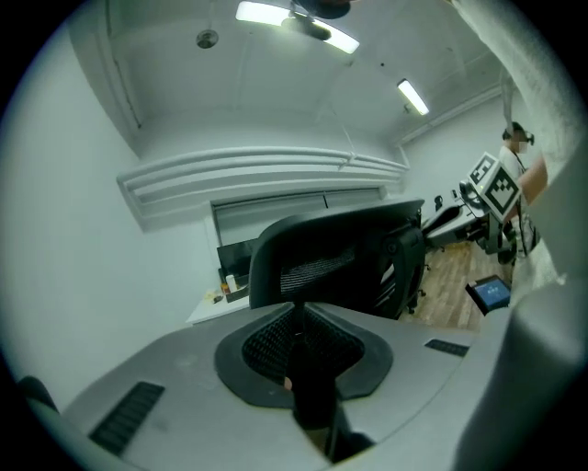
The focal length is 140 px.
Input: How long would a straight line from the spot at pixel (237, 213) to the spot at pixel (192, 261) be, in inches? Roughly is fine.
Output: Around 32 in
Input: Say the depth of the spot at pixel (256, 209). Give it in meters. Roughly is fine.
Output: Around 1.86 m
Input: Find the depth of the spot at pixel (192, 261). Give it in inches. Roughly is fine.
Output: Around 51 in
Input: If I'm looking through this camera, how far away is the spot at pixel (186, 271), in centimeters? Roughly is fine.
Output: Around 126 cm
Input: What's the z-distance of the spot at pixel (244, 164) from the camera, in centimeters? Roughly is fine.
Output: Around 134 cm
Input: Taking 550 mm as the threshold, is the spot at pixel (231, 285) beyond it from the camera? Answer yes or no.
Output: Yes
